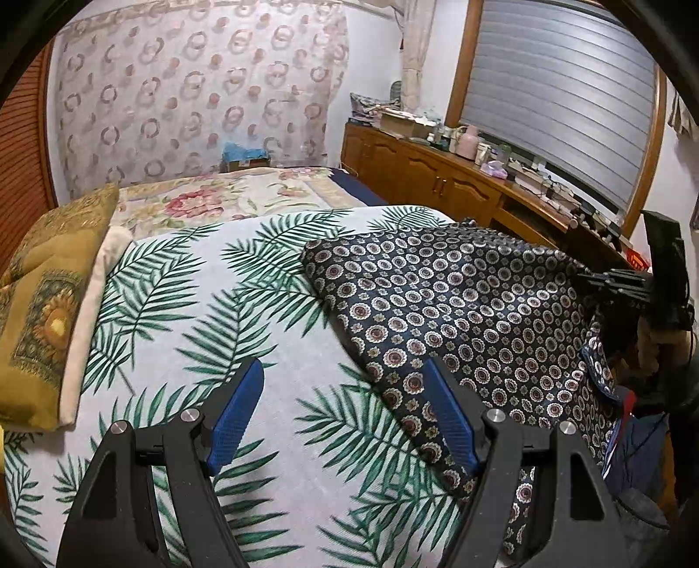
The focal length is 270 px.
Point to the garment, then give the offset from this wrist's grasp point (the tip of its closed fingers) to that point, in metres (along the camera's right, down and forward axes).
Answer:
(459, 306), offset (0.104, -0.024, 0.095)

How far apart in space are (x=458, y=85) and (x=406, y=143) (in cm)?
70.7

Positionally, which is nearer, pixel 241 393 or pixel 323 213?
pixel 241 393

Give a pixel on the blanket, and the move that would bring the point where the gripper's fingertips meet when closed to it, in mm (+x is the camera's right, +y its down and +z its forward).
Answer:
(210, 201), offset (-520, -397, 796)

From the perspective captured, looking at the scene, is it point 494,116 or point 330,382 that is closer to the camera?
point 330,382

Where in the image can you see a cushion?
(44, 306)

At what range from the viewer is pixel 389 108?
1667 millimetres

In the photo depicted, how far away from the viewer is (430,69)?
1.503 m

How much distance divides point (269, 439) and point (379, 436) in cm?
6.9

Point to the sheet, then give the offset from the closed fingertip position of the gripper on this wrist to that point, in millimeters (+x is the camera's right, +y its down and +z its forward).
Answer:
[227,306], offset (-99, -24, 87)

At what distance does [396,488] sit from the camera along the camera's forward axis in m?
0.129

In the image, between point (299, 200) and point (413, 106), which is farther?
point (413, 106)

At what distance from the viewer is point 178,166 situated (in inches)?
60.06

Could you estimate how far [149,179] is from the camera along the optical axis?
144.9cm

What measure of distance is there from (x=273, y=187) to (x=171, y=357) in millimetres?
1098

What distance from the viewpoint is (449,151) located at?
1591mm

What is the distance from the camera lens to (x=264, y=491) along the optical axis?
0.117 metres

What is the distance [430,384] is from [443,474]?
0.088 m

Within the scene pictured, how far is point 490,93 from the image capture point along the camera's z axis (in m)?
1.272

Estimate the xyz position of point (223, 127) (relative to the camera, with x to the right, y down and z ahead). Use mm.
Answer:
(-860, -1193, 1530)

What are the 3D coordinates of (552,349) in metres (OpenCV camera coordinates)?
(0.196, 0.051, 0.191)
